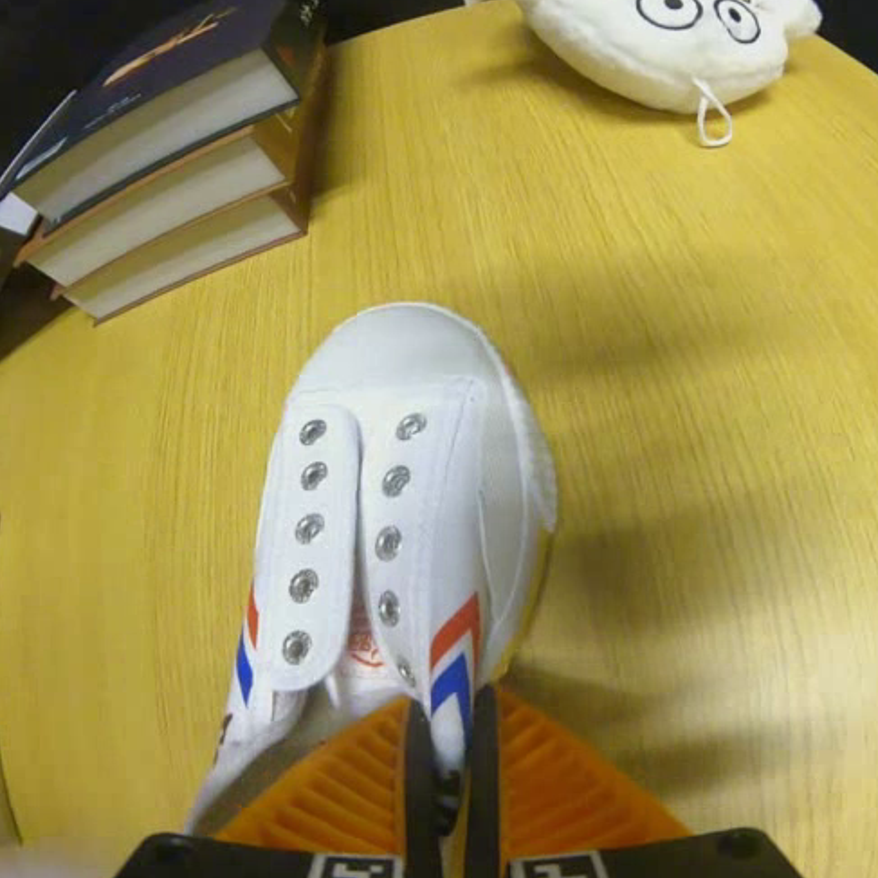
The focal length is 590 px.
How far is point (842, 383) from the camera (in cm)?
17.3
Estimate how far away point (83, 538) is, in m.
0.268
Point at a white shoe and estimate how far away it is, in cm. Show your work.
Position in the image: (408, 503)
Edge pixels: (254, 555), (527, 615)
Span in the image = sqrt((527 - 254)^2 + (615 - 555)^2) = 280 px
Real span ≈ 7.5 cm
Depth = focal length * real span / span in the image = 590 * 7.5 / 280 = 15.8 cm
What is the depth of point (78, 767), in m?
0.227
